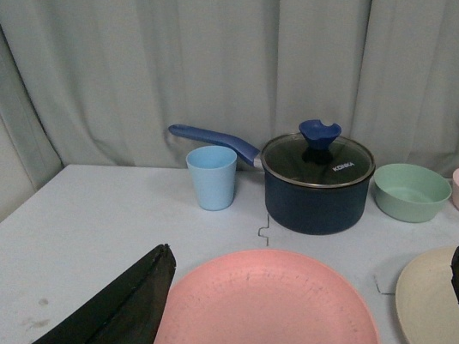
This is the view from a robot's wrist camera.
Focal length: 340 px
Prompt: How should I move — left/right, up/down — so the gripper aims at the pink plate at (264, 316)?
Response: Depth aside, aligning with the pink plate at (264, 316) needs a move of 0.7 inches left and 10.0 inches down.

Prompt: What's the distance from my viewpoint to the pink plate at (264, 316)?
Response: The z-distance from the camera to the pink plate at (264, 316) is 14.8 inches.

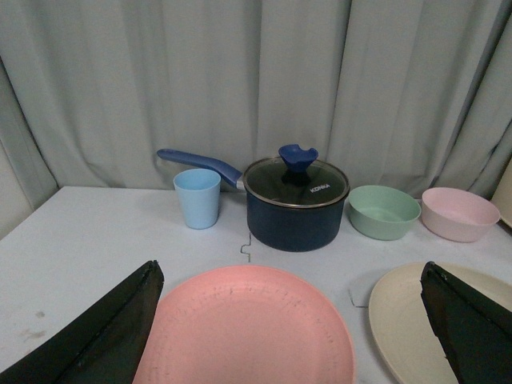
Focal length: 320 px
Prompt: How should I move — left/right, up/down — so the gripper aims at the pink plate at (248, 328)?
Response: Depth aside, aligning with the pink plate at (248, 328) needs a move of 0.7 inches left and 10.0 inches down.

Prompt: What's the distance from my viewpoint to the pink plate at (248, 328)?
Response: The z-distance from the camera to the pink plate at (248, 328) is 14.8 inches.

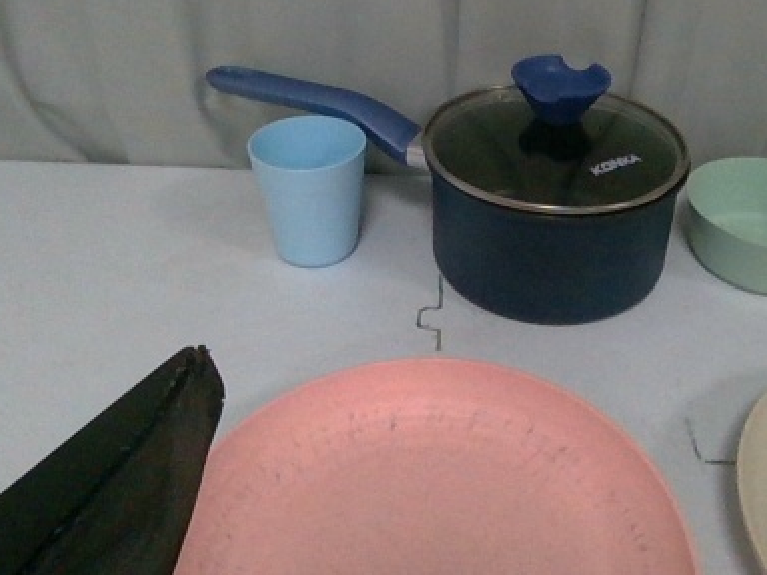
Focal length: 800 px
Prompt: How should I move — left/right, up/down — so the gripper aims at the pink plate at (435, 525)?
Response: Depth aside, aligning with the pink plate at (435, 525) needs a move of 0.7 inches left and 10.0 inches down.

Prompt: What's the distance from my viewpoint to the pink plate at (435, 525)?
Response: The z-distance from the camera to the pink plate at (435, 525) is 14.7 inches.

